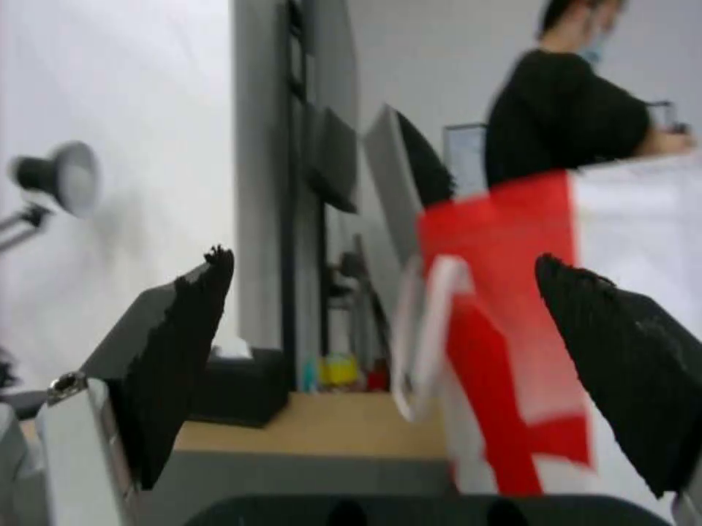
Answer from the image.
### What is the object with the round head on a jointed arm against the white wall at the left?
It looks like an adjustable desk lamp.

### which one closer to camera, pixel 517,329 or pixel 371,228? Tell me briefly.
Pixel 517,329 is closer.

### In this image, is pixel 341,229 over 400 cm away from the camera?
No.

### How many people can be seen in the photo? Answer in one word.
One

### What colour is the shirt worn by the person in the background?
Black

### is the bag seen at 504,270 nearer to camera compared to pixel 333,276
Yes.

